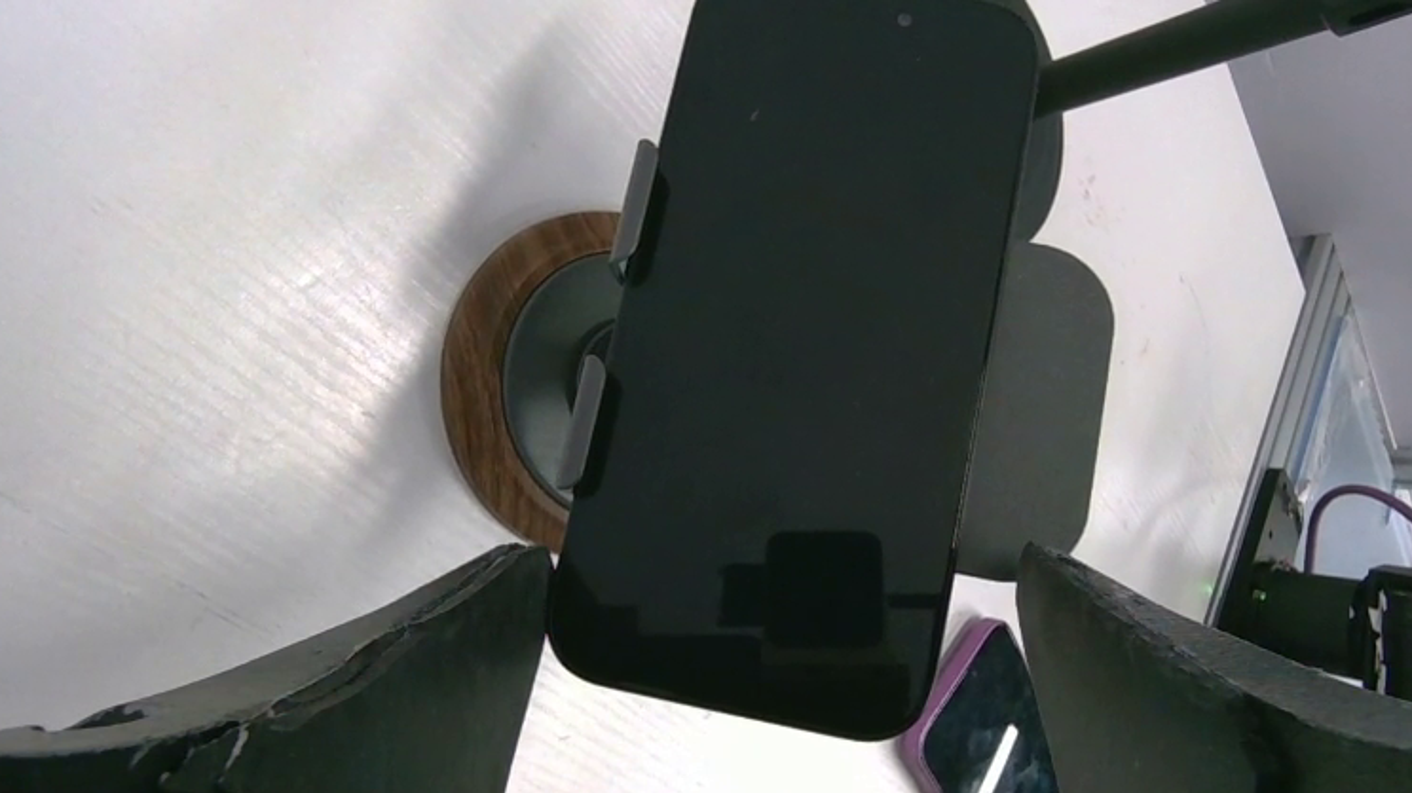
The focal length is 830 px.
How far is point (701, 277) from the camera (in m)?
0.159
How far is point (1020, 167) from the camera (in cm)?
16.0
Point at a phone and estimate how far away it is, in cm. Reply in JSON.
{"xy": [750, 596], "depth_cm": 15.0}
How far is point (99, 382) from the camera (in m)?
0.155
